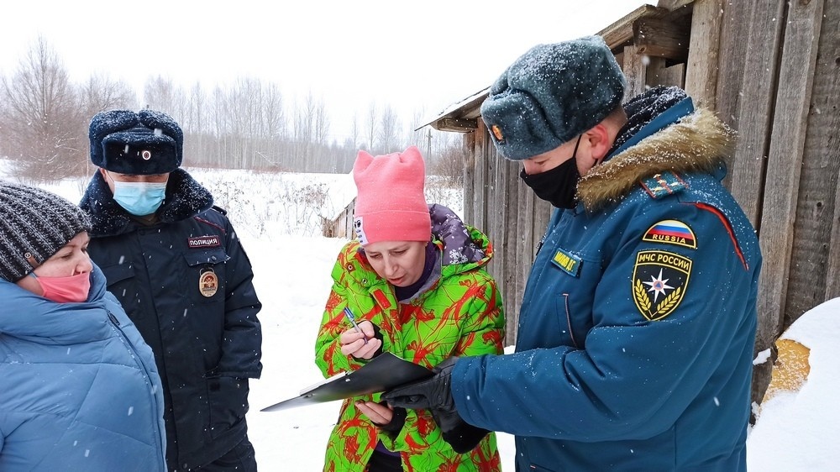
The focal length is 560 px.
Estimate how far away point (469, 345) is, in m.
1.383
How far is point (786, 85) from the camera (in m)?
1.795
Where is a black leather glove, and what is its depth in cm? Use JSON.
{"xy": [438, 406], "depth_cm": 116.0}
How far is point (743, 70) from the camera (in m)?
1.933
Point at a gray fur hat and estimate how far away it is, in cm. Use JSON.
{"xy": [552, 97], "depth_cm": 108.9}
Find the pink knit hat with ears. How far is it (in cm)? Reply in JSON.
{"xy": [391, 197], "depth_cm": 143.7}
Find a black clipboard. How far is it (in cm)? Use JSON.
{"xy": [359, 382], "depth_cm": 115.0}
